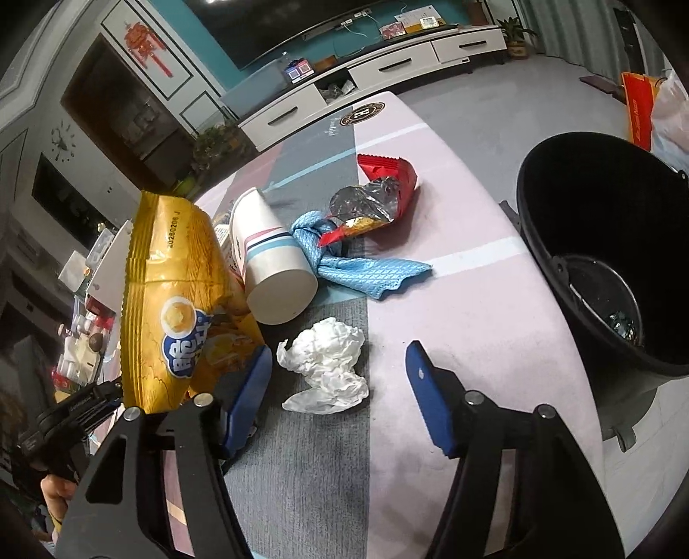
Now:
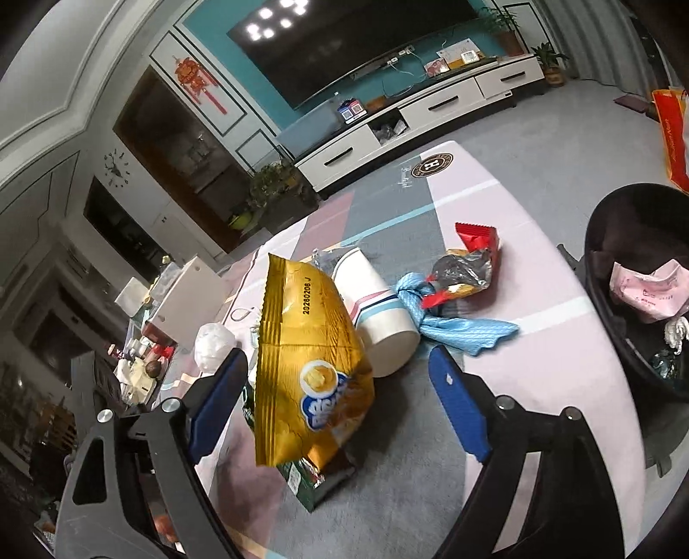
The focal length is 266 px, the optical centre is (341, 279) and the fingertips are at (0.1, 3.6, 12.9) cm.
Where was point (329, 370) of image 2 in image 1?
[188, 307]
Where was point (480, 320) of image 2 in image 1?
[386, 259]
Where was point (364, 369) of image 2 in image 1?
[239, 310]
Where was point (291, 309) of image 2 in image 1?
[158, 245]
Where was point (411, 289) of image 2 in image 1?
[308, 227]
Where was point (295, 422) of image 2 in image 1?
[158, 366]
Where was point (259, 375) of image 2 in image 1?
[125, 315]
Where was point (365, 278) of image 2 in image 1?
[258, 216]
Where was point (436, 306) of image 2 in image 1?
[337, 245]
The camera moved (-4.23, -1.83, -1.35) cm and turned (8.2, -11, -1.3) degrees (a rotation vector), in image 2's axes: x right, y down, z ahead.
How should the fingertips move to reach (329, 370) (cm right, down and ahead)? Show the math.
In image 1: (188, 307)
Lens distortion: too large to triangulate
Depth ≈ 12.7 cm
Right of the camera ≈ -0.6 cm
Down from the camera ≈ 4.5 cm
Offset = (right, down, depth) − fingertips = (-0.6, 4.5, 12.7) − (0.1, 3.6, 12.9) = (-0.7, 0.9, -0.2) cm
Would closing now pinch that exact spot? yes
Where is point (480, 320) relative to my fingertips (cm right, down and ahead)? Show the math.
In image 1: (386, 259)
Lens distortion: too large to triangulate
Depth ≈ 18.1 cm
Right of the camera ≈ 10.6 cm
Down from the camera ≈ 3.1 cm
Offset = (right, down, depth) − fingertips = (10.6, 3.1, 18.1) − (0.1, 3.6, 12.9) = (10.5, -0.5, 5.2) cm
Would closing now pinch that exact spot? no
